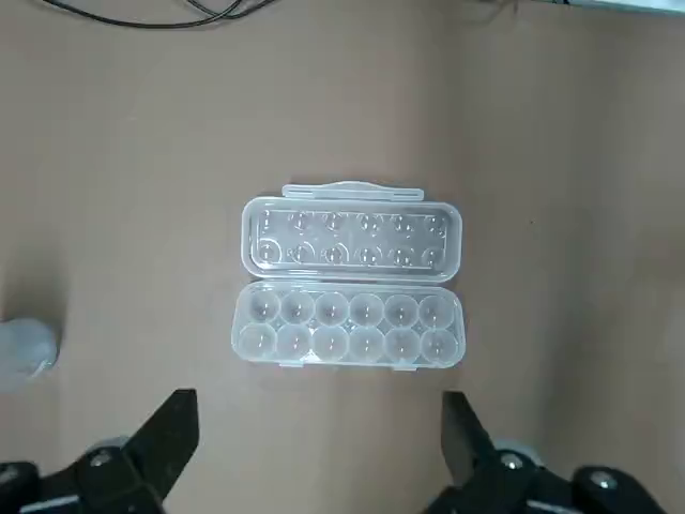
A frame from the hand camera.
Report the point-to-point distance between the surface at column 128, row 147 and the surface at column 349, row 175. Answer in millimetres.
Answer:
315 millimetres
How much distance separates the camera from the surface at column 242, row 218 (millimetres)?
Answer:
589 millimetres
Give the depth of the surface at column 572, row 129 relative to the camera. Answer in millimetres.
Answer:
577 millimetres
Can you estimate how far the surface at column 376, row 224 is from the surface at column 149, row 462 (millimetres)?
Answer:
497 millimetres
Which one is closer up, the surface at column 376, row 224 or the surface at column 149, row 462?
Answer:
the surface at column 149, row 462
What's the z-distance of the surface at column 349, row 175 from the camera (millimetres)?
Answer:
584 millimetres
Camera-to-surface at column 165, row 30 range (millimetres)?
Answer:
572 millimetres
